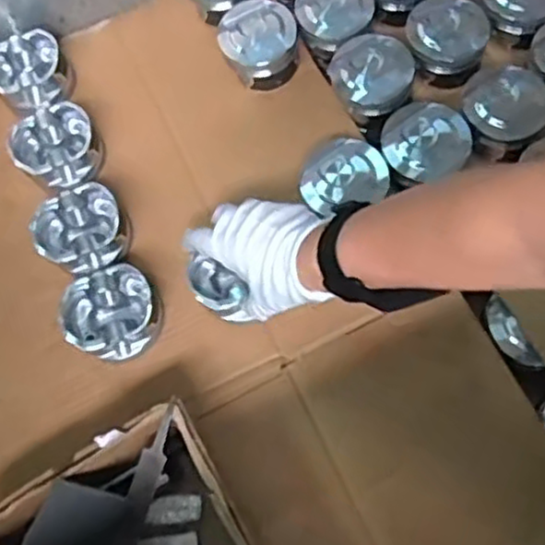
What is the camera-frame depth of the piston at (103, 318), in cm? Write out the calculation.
Opposite edges: (59, 313), (159, 313)
Actual size parallel to the image plane ≈ 9.4 cm
Apparent size = 159 - 59 = 100 px
Focal length ≈ 710 px
Distance from the camera = focal length × actual size / apparent size = 710 × 9.4 / 100 = 66.7 cm
